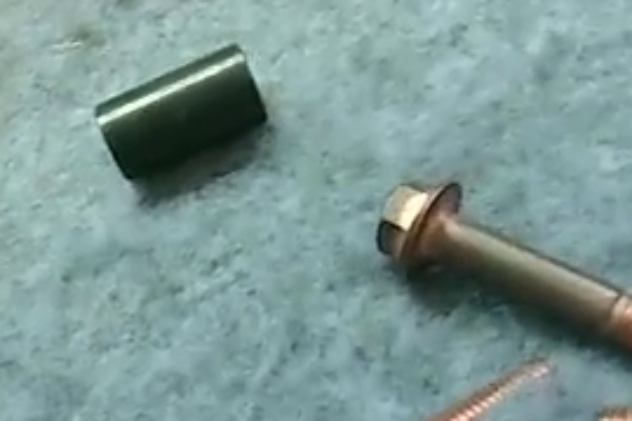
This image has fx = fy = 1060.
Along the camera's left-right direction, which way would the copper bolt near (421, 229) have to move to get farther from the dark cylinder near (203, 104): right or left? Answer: Right.
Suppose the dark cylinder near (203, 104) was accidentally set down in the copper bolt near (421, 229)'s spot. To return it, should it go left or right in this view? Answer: Left.
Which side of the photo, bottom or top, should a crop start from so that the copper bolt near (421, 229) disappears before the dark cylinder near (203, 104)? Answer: Bottom.
